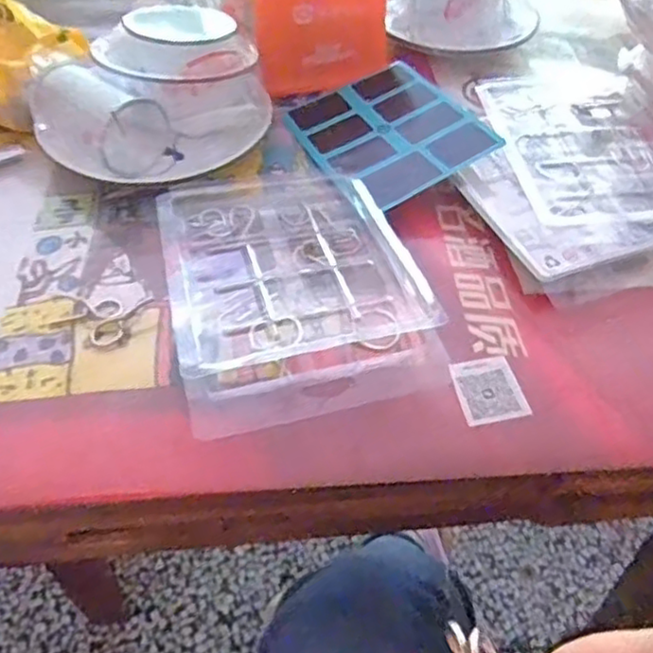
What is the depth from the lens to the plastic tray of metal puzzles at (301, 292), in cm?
39.3
